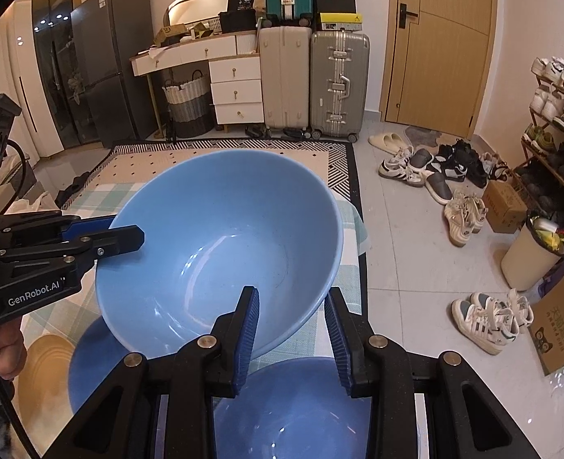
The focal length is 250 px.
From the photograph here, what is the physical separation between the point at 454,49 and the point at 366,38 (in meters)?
1.087

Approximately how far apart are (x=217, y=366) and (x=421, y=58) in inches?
103.42

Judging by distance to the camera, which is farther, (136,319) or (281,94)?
(281,94)

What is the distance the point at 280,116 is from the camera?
1892 millimetres

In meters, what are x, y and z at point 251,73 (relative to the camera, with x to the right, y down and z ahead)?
(-0.238, -1.186, 1.644)

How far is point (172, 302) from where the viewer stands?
0.652 ft

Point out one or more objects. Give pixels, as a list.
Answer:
- yellow plate (48, 363)

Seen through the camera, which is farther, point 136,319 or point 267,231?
point 267,231

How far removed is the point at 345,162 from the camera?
1715 mm

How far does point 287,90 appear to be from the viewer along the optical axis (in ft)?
5.609

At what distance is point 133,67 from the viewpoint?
1624 millimetres

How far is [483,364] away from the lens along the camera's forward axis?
64.9cm

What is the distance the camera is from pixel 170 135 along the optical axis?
2.110 meters

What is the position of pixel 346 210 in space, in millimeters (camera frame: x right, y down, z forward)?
(133, -39, 507)

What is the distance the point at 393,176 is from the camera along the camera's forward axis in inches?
60.20

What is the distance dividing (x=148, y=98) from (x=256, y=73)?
1.224 m

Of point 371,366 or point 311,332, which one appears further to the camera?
point 311,332

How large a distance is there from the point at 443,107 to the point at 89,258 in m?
2.859
